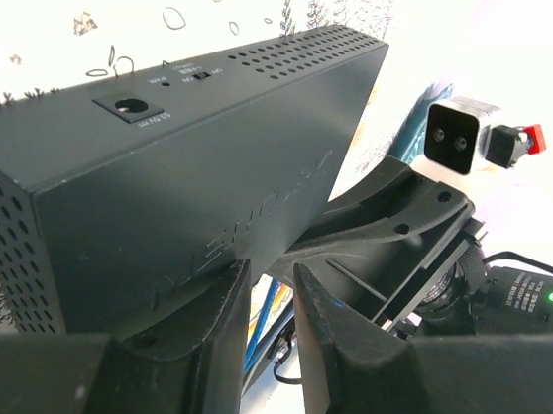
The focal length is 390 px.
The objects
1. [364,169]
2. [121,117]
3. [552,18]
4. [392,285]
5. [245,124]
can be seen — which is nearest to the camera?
[121,117]

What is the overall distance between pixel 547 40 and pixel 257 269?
0.566m

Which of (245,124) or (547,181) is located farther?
(547,181)

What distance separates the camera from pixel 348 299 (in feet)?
0.768

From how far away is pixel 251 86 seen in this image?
0.106 metres

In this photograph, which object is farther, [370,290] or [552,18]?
[552,18]

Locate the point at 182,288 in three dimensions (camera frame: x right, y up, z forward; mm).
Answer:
(-29, -26, 121)

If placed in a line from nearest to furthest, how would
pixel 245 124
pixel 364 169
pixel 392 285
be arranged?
1. pixel 245 124
2. pixel 392 285
3. pixel 364 169

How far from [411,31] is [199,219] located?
0.260 meters

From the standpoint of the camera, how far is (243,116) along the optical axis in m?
0.102

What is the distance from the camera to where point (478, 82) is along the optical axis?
58.7cm

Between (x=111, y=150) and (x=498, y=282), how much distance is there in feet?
0.902

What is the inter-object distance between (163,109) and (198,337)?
0.049 meters

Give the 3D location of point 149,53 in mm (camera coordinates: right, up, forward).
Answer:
(-31, 37, 94)

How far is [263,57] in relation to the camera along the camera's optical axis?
123mm

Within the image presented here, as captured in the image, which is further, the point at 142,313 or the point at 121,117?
the point at 142,313

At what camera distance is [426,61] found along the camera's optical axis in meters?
0.412

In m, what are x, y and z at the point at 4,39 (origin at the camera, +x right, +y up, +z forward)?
(-0.046, 0.028, 0.066)

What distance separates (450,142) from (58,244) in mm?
254

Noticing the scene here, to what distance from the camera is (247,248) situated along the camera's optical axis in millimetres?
153

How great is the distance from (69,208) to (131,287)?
0.035 metres

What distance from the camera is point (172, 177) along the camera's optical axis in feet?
0.289

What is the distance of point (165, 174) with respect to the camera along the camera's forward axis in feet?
0.280
